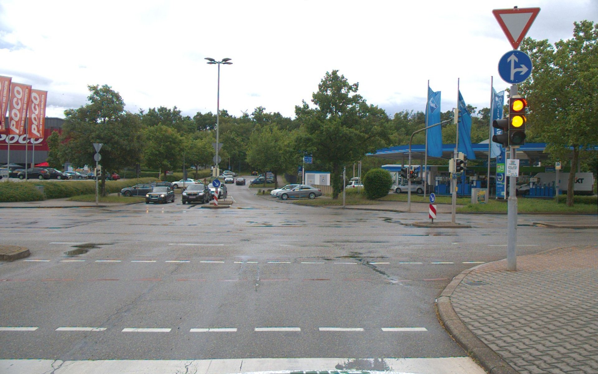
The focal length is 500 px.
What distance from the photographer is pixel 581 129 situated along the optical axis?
3180 cm

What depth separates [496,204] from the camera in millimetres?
35757

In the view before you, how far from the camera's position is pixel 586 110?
102 feet

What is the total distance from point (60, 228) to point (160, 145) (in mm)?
53072

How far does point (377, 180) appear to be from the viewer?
158 feet

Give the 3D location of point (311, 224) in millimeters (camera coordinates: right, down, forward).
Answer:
(310, 1634, 21046)

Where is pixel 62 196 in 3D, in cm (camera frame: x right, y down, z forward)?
(-2212, 108, 4601)

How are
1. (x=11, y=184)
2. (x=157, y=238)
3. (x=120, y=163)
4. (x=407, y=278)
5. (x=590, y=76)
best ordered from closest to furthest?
(x=407, y=278)
(x=157, y=238)
(x=590, y=76)
(x=11, y=184)
(x=120, y=163)

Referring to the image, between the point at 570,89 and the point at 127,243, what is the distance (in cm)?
3606

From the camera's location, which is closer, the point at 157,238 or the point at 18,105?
the point at 157,238

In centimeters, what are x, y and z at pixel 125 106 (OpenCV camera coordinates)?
(-1634, -679, 4604)

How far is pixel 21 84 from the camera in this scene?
41386 mm

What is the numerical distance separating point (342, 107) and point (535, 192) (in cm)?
2285

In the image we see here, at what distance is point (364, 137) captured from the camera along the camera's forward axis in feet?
147

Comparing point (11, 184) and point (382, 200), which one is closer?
point (11, 184)

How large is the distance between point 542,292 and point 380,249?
6005mm

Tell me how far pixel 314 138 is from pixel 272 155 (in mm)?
27165

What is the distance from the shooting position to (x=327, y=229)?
19026 millimetres

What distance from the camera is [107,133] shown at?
4196 cm

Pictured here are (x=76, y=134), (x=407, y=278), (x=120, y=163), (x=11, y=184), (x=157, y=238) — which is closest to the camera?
(x=407, y=278)

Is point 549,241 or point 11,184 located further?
point 11,184

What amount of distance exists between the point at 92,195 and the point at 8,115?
9254 mm

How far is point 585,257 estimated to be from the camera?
10.6 m
